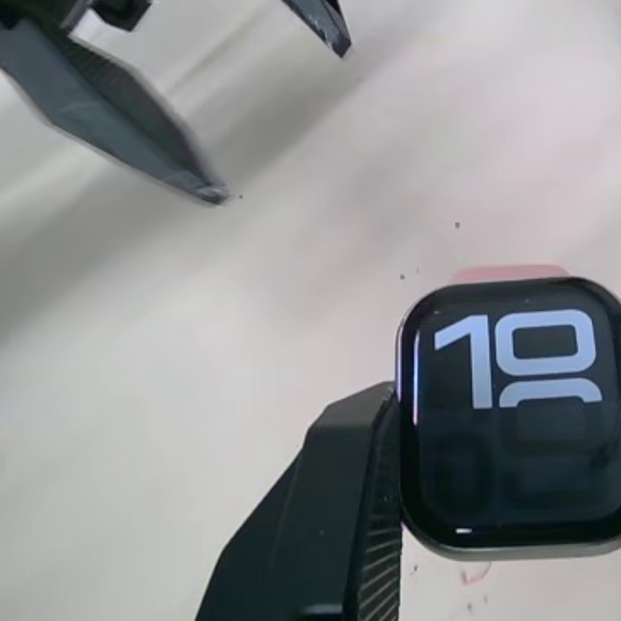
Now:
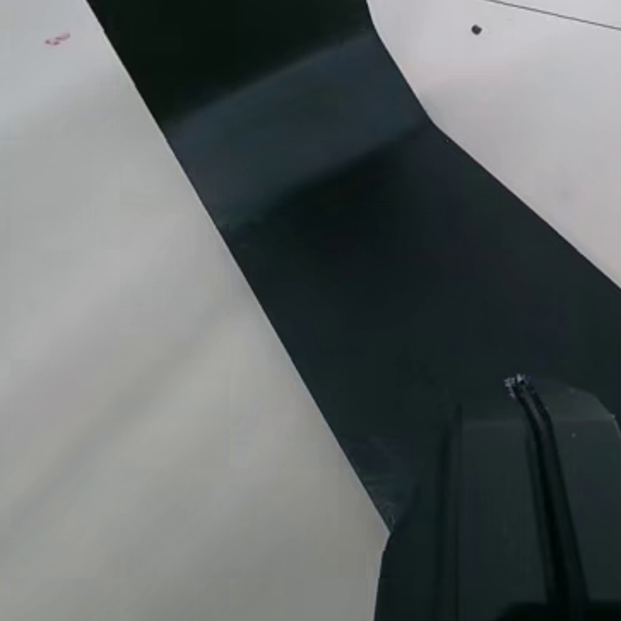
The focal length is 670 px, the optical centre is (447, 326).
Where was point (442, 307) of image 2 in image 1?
out of view
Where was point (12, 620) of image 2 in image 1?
[563, 256]
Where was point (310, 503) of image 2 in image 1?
out of view
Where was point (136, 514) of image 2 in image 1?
out of view
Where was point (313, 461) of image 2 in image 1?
out of view
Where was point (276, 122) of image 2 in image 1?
out of view
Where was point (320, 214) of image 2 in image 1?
out of view
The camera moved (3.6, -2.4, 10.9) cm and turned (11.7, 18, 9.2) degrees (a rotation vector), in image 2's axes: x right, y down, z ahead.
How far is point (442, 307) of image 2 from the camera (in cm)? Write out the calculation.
Same point in image 1: out of view, so can't triangulate
Estimated depth ≈ 11.8 cm
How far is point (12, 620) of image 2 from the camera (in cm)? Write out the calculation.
Same point in image 1: (563, 256)
Lens distortion: too large to triangulate
Estimated depth ≈ 9.9 cm
